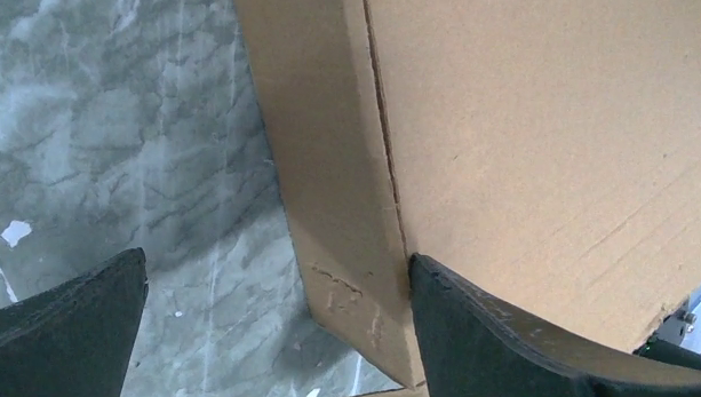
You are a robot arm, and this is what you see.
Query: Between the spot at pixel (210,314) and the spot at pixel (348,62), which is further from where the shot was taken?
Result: the spot at pixel (210,314)
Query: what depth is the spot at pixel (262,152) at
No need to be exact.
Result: 7 in
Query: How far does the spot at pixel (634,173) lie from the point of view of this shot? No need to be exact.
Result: 9 in
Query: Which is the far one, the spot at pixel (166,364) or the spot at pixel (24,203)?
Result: the spot at pixel (166,364)
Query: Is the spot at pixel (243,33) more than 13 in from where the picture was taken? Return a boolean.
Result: false
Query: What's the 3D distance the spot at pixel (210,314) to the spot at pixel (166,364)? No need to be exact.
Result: 1 in
